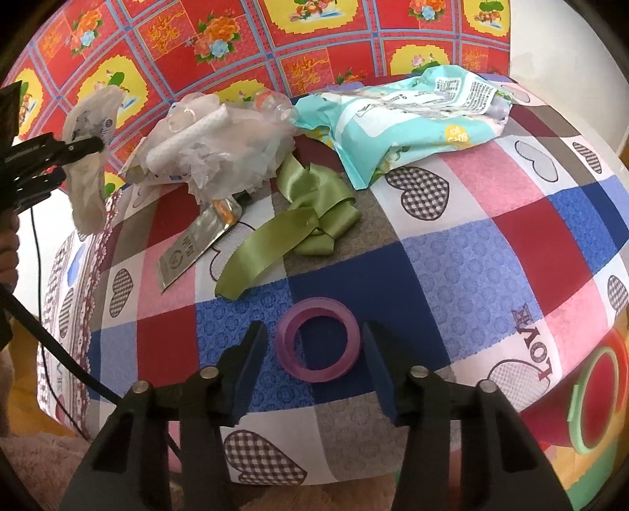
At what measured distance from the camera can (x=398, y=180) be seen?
16.7 cm

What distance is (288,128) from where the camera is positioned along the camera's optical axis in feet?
0.630

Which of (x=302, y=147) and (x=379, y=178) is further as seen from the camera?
(x=302, y=147)

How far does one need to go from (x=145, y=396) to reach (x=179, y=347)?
0.328 ft

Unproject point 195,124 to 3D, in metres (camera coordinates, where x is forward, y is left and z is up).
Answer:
(0.141, 0.089, 0.103)

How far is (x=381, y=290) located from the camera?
13.3 centimetres

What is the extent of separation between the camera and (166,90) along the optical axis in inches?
8.61

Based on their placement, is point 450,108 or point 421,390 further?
point 450,108

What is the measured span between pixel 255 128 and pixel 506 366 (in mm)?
246

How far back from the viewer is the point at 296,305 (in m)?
0.128

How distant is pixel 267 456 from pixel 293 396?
0.134 ft

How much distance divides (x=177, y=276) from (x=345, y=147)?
6.65 inches

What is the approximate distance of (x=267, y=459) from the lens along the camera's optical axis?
9.8 cm

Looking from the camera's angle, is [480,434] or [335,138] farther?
[335,138]

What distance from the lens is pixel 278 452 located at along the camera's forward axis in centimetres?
10.0

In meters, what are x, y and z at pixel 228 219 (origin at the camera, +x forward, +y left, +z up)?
(0.179, 0.067, 0.035)

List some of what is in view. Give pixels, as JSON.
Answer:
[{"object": "purple tape ring", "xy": [317, 339]}]

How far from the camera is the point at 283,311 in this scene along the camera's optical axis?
0.142 m
